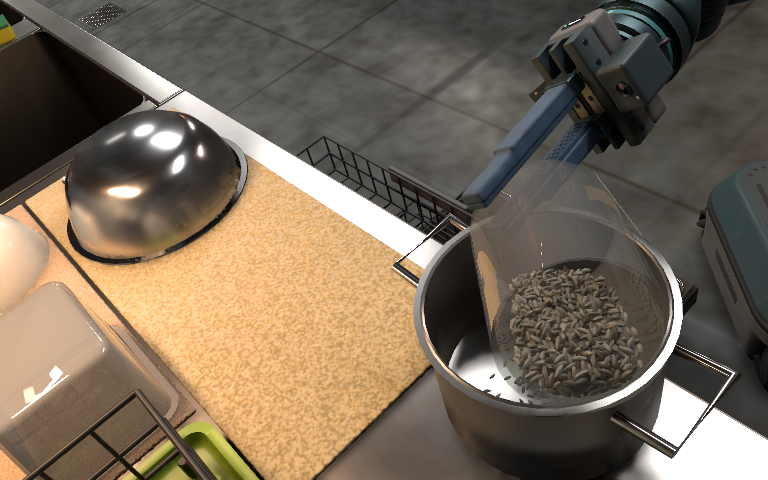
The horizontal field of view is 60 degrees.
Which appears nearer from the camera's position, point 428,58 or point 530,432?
point 530,432

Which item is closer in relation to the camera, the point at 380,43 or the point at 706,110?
the point at 706,110

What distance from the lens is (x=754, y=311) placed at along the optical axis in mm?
1293

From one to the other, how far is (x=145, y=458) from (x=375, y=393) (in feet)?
0.717

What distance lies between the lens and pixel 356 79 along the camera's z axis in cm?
250.5

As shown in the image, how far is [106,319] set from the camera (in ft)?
2.412

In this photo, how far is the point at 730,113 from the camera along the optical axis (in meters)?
1.948

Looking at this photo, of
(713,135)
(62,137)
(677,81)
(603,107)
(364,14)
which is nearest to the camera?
(603,107)

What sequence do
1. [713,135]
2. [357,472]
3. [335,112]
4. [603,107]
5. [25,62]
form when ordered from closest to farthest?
[603,107] → [357,472] → [25,62] → [713,135] → [335,112]

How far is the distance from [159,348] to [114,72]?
65.2 centimetres

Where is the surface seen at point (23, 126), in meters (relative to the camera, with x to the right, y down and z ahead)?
(-0.764, -0.240, 1.417)

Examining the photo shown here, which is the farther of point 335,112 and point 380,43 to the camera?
point 380,43

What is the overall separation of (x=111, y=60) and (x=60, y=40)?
0.196 m

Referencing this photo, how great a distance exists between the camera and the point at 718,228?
1447 mm

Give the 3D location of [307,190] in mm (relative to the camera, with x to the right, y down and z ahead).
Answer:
(-94, -61, 821)

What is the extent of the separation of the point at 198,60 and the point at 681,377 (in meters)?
2.300

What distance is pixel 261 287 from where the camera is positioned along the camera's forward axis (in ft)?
2.356

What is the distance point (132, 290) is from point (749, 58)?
206.0 cm

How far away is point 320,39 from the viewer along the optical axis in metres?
2.774

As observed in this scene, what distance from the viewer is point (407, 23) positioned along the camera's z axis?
2710mm

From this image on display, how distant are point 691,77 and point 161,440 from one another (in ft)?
6.596

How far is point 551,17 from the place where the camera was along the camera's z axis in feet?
8.234

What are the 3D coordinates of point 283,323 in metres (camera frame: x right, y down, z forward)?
(-0.102, 0.084, 0.677)
